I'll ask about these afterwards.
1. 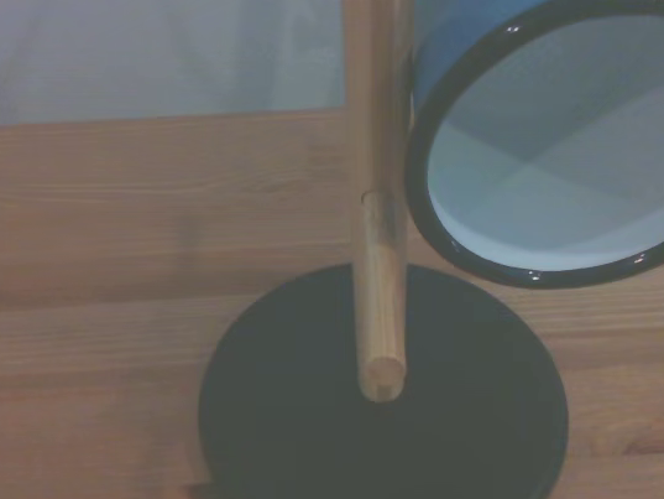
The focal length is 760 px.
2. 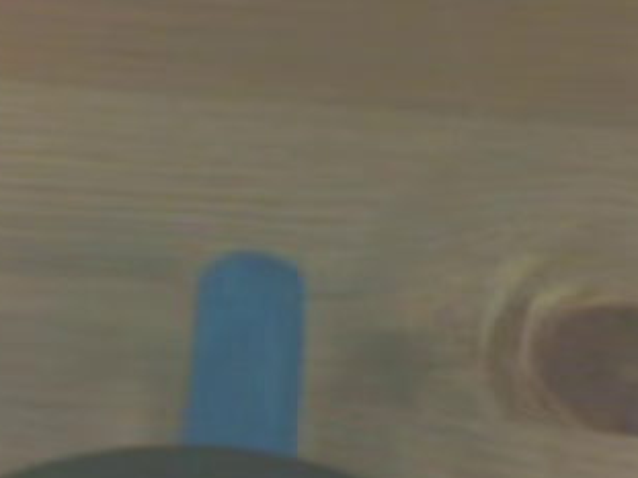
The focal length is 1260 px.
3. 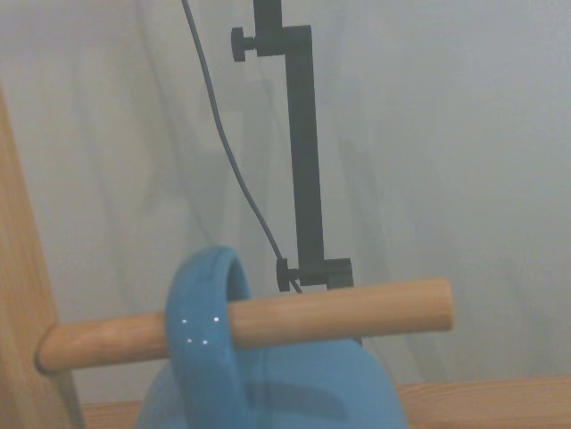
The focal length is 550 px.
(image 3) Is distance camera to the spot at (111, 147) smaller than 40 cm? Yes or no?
No

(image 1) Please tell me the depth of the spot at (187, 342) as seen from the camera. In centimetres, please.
It's 36.5 cm away.

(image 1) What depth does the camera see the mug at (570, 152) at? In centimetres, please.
About 20.1 cm.

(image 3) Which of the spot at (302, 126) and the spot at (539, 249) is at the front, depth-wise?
The nearer one is the spot at (302, 126).

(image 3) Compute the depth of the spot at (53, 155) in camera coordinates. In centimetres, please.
I'd estimate 66.8 cm.

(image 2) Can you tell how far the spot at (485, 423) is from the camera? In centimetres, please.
Looks like 18.5 cm.

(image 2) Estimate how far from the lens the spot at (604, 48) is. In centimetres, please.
The spot at (604, 48) sits about 19.9 cm away.

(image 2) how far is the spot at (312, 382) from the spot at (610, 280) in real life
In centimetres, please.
Roughly 4.7 cm in a straight line.

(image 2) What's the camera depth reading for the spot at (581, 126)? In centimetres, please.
Estimated at 19.6 cm.

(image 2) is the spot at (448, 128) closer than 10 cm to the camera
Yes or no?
No

